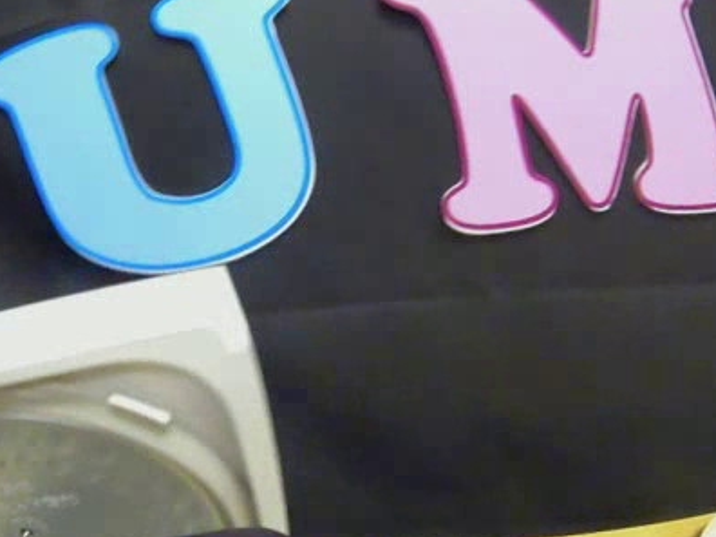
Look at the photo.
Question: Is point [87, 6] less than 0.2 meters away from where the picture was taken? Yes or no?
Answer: No.

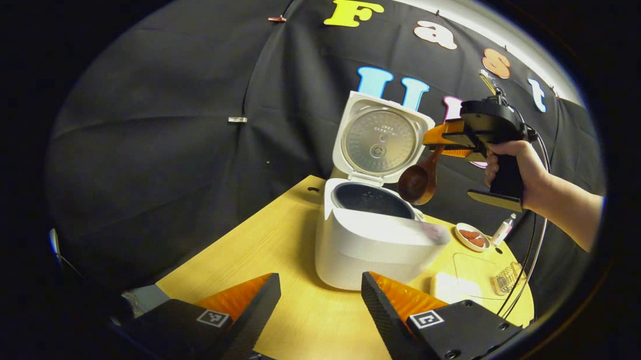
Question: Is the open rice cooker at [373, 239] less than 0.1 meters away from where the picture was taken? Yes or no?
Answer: No.

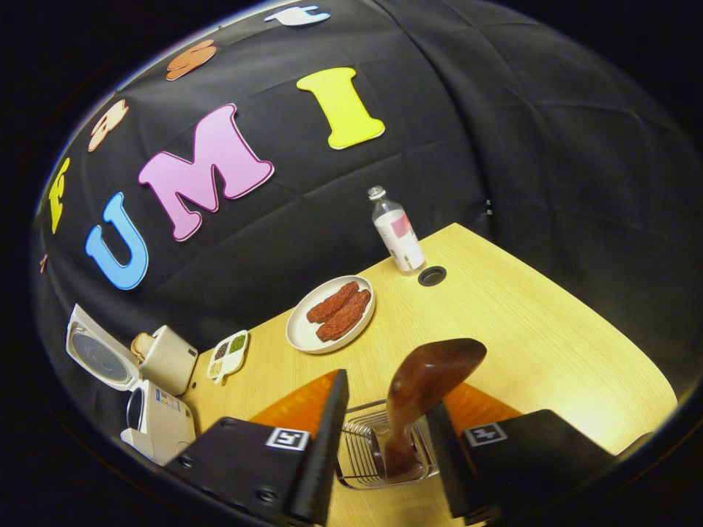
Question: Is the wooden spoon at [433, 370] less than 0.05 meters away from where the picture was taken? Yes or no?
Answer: No.

